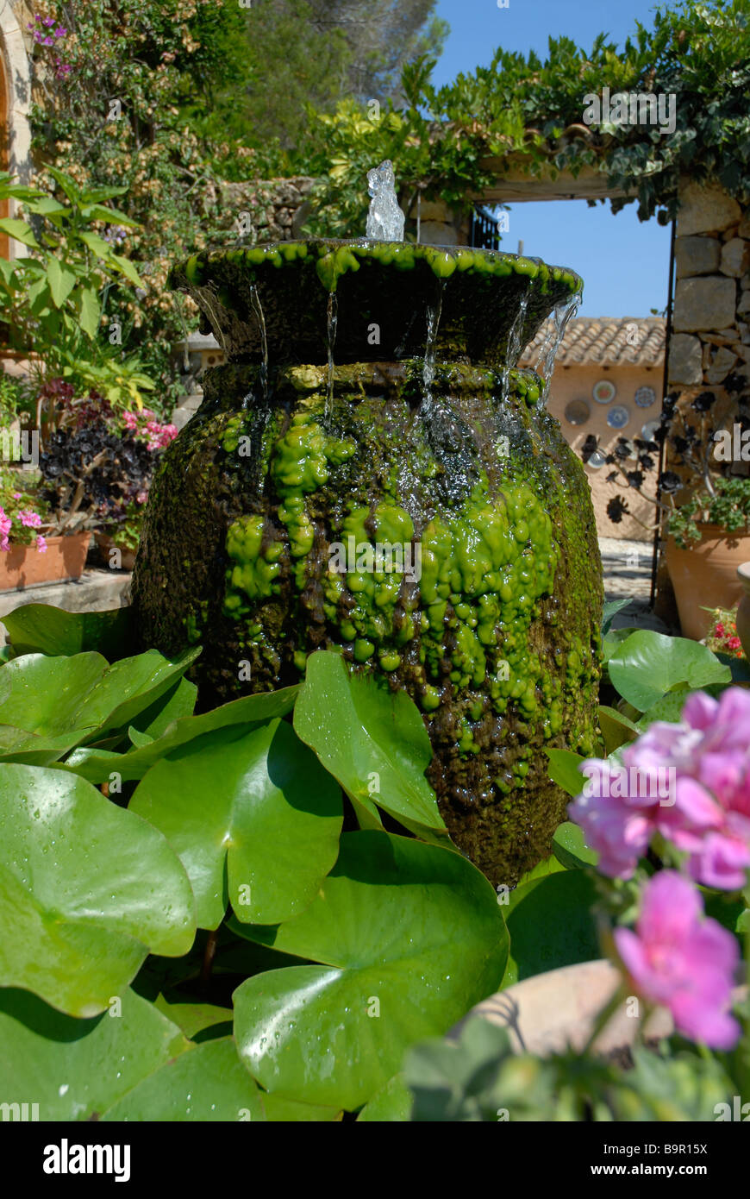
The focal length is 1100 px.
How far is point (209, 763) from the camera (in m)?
0.904
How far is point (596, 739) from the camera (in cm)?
115.8
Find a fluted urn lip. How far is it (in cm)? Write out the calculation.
Position in the image: (371, 298)
Opposite edges: (169, 285), (571, 298)
Apparent size = sqrt((571 - 169)^2 + (298 - 285)^2) = 402 px
Real size: about 37.7 cm
Depth = focal length * real size / apparent size = 1100 * 37.7 / 402 = 103.2 cm
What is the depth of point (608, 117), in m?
3.051
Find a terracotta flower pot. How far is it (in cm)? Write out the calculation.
Position in the image: (706, 575)
Opposite edges: (684, 636), (722, 529)
Apparent size = sqrt((722 - 684)^2 + (636 - 529)^2) = 114 px
Real size: about 32.6 cm
Depth = focal length * real size / apparent size = 1100 * 32.6 / 114 = 314.6 cm
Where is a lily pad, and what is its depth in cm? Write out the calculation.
Position in the image: (371, 970)
Opposite edges: (263, 1085), (471, 864)
Apparent size = sqrt((471 - 263)^2 + (1085 - 864)^2) = 303 px
Real size: about 22.3 cm
Depth = focal length * real size / apparent size = 1100 * 22.3 / 303 = 81.0 cm
